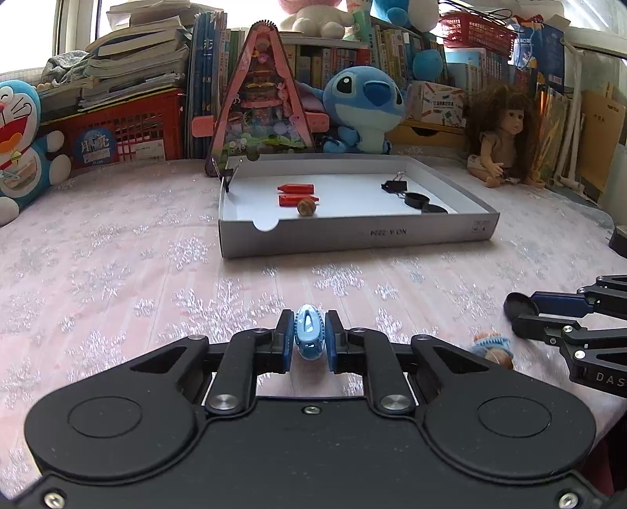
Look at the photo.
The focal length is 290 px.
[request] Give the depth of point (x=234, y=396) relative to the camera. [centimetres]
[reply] 6.2 cm.
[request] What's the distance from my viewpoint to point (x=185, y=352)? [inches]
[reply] I'd estimate 3.2 in.
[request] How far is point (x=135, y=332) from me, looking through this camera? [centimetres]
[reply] Approximately 16.2 cm.
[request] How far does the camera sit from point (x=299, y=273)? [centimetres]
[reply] Roughly 23.0 cm from the viewpoint.
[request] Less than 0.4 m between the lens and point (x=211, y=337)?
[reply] Yes
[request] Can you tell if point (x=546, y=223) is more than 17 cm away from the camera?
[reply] Yes
